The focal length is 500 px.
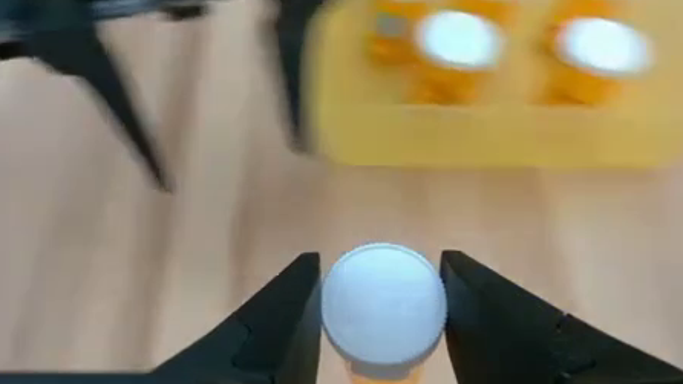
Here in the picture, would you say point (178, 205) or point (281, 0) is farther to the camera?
point (178, 205)

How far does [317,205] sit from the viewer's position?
1.025 feet

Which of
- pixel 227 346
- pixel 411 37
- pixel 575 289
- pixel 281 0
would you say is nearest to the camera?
pixel 227 346

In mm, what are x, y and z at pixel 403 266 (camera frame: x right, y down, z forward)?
(14, 16, 109)

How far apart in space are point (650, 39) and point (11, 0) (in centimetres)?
37.0

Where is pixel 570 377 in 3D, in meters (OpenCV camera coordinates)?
(0.027, 0.022, 0.058)

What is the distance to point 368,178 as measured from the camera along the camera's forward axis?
325 mm

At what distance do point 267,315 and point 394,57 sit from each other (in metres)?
0.320

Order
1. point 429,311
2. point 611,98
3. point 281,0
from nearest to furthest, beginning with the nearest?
1. point 429,311
2. point 281,0
3. point 611,98

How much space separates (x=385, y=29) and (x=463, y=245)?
0.158 meters

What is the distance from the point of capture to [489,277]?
9.1 cm

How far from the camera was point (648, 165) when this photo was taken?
0.329m

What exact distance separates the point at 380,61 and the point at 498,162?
0.118 meters

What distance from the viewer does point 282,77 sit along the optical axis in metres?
0.227

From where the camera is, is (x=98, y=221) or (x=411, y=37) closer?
(x=98, y=221)

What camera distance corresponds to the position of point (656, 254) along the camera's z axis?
30.3cm

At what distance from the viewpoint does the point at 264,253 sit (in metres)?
0.295

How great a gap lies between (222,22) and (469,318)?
1.212 feet

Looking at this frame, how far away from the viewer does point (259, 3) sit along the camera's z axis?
0.410 meters

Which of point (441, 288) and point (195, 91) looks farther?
point (195, 91)

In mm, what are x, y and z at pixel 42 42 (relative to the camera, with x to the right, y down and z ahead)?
(-114, -57, 184)

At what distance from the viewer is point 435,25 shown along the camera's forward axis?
0.301 m

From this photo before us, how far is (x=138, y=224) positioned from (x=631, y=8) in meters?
0.366
